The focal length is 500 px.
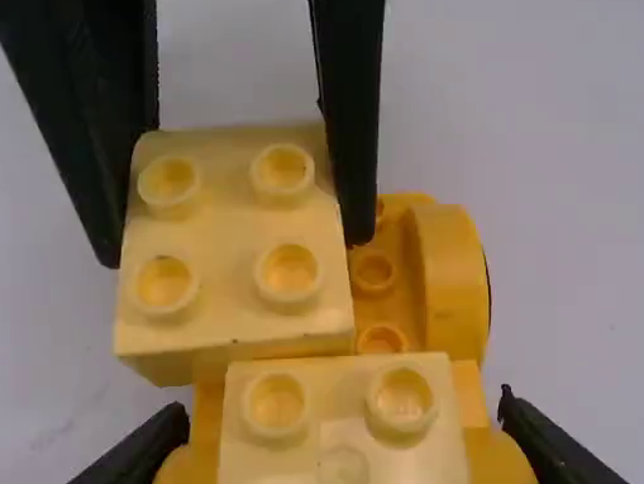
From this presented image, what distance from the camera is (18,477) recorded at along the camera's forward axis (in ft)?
0.331

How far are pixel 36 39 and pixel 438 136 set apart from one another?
0.381ft

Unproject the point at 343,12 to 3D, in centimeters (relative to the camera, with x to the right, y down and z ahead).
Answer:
(0.3, -3.0, 6.4)

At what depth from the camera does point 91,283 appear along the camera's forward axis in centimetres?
12.7

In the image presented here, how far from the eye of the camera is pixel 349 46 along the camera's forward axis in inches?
2.61

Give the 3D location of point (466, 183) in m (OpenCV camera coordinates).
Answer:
(0.042, -0.017, 0.142)

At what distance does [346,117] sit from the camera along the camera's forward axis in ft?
0.234

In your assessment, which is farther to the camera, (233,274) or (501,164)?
(501,164)

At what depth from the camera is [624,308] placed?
0.117 m

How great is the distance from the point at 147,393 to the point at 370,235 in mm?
63

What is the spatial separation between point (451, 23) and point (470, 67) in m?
0.029

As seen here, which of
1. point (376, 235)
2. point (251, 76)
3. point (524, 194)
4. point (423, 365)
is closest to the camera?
point (423, 365)

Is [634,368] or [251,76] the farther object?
[251,76]

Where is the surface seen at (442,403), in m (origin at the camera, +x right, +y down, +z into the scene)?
(0.016, 0.022, 0.066)

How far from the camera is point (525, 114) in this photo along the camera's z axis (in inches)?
6.25

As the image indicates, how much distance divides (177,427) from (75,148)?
0.150 feet

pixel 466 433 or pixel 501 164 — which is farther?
pixel 501 164

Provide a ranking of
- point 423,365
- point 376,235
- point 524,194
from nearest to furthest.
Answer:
point 423,365 → point 376,235 → point 524,194

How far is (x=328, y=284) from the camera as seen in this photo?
0.072 metres

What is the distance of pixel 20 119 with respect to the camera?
16.5 centimetres

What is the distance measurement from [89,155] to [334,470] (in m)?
0.054

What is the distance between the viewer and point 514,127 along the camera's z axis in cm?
15.5

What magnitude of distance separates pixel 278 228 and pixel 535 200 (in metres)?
0.091
